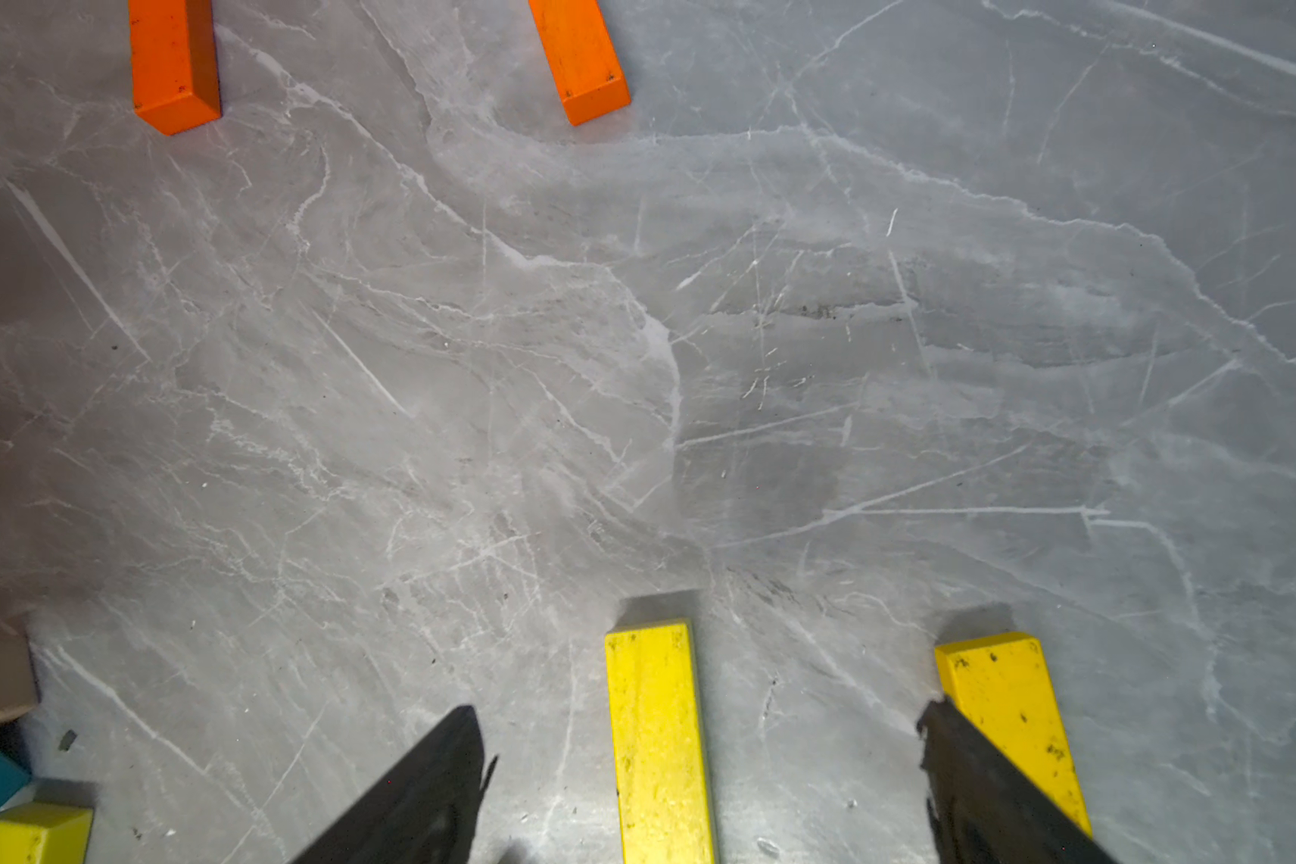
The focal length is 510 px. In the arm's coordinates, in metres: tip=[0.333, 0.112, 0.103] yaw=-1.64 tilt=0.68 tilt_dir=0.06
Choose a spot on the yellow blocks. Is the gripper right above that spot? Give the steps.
Yellow blocks: at (658, 748)
Spot straight below the gripper: (732, 650)
Offset right in the image: about -0.023 m
Offset up in the image: about -0.028 m
Image right, in the arm's axes = (cos(yaw), sin(yaw)) = (cos(-1.64), sin(-1.64)) = (-0.069, -0.998)
Image up, in the arm's axes = (-sin(yaw), cos(yaw)) = (0.998, -0.069)
Move = offset right * image right + offset up * image up = -0.023 * (-0.069, -0.998) + (-0.028) * (0.998, -0.069) = (-0.026, 0.025) m
Target = tip + move = (0.333, 0.112) + (-0.026, 0.025) = (0.307, 0.137) m
Distance to move = sqrt((-0.026)^2 + 0.025^2) = 0.036 m
Lined up (within 0.02 m)? 0.036 >= 0.02, so no
